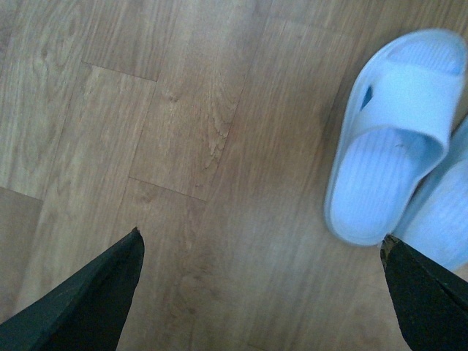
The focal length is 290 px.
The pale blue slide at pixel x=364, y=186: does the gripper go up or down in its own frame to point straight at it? down
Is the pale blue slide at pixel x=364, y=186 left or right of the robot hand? right
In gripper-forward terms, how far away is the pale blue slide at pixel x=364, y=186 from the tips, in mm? around 195 mm
